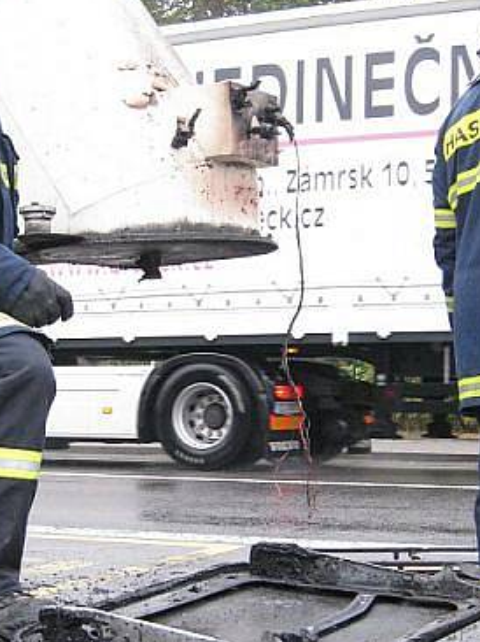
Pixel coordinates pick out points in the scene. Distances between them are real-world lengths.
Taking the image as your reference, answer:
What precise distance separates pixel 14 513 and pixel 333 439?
1007cm

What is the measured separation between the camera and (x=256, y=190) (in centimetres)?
488

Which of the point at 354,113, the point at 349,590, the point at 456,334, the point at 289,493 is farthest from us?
the point at 354,113

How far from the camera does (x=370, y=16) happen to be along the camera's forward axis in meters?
12.5

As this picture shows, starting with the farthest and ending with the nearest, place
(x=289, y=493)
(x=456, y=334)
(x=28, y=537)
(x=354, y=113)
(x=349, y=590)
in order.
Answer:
(x=354, y=113)
(x=289, y=493)
(x=28, y=537)
(x=456, y=334)
(x=349, y=590)

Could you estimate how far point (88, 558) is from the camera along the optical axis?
667 cm

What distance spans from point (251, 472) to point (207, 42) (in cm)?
369

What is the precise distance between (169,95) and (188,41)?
8762mm

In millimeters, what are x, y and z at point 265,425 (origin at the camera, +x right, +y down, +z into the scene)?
(207, 849, 12609)

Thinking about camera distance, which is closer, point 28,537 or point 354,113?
point 28,537

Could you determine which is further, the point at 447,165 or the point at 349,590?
the point at 447,165

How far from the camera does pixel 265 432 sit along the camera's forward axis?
1261 centimetres

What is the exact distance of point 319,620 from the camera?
9.07ft

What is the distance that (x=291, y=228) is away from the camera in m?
12.9

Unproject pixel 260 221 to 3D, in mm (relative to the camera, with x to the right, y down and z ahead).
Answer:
(64, -314, 4956)

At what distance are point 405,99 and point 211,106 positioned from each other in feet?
26.0

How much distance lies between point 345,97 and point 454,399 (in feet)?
8.58

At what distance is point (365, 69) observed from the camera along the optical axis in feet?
41.4

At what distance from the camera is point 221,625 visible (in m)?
2.73

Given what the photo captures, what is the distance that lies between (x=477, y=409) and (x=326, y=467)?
29.1 feet

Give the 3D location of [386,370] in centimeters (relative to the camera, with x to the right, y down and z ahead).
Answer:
(122, 42, 1293)

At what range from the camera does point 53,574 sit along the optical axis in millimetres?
6154

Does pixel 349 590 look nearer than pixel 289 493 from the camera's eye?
Yes
